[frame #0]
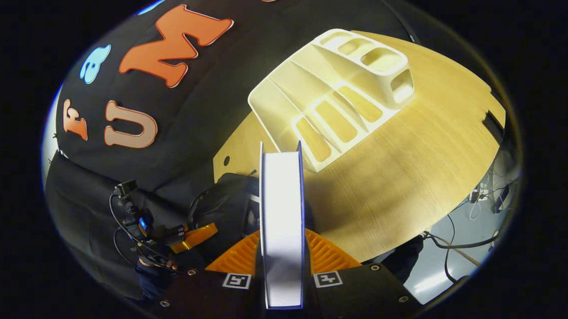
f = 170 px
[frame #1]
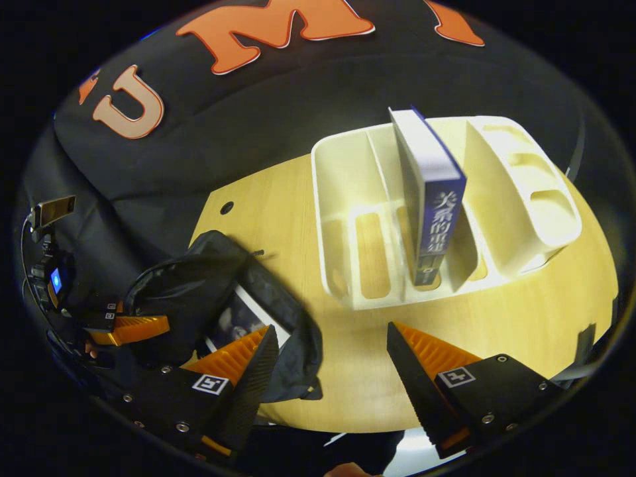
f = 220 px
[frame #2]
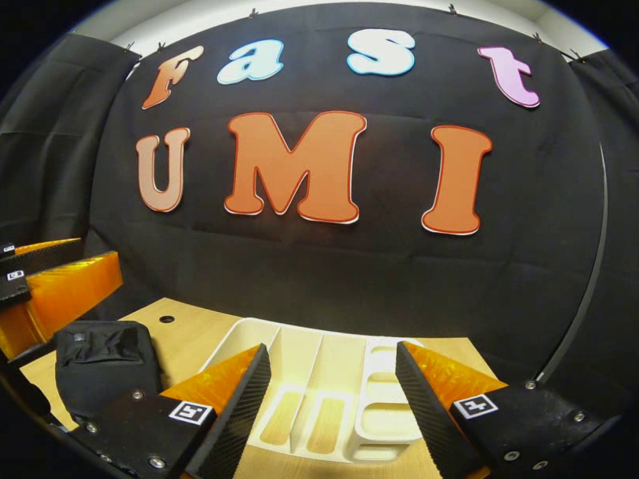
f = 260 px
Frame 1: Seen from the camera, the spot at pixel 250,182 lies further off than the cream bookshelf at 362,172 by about 0.30 m.
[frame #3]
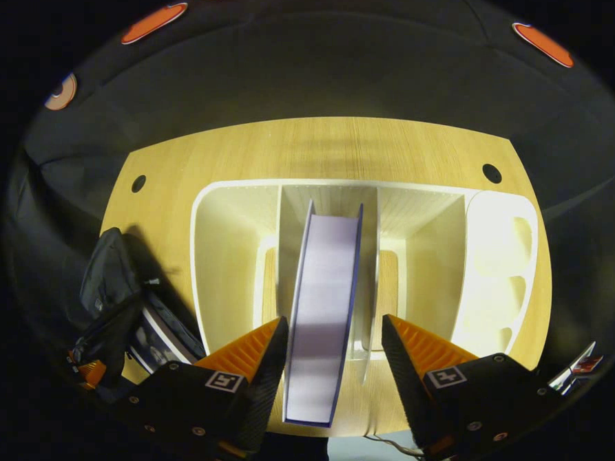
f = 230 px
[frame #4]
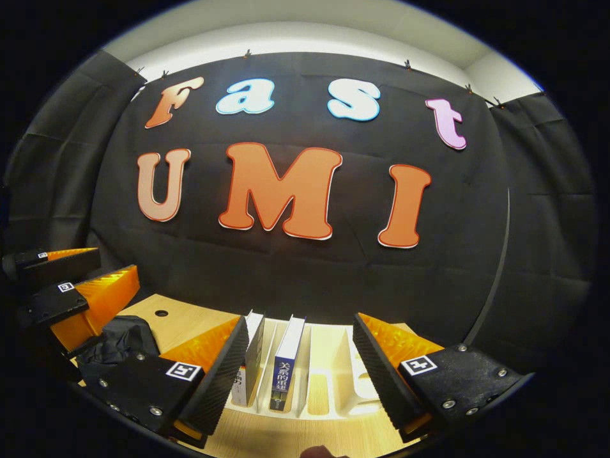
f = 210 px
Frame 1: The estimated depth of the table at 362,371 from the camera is 0.25 m.
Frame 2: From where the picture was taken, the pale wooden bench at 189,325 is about 0.65 m away.
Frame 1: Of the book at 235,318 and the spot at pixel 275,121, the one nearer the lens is the book at 235,318.
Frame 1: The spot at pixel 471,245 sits 0.19 m from the camera.
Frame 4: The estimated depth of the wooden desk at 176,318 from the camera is 0.55 m.
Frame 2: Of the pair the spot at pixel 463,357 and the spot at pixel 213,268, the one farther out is the spot at pixel 213,268.
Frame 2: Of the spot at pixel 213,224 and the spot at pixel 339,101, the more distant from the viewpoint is the spot at pixel 213,224.
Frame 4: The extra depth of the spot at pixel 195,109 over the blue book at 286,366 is 0.34 m.
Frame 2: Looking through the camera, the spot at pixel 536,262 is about 0.48 m away.
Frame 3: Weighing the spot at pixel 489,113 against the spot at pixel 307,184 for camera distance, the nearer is the spot at pixel 307,184.
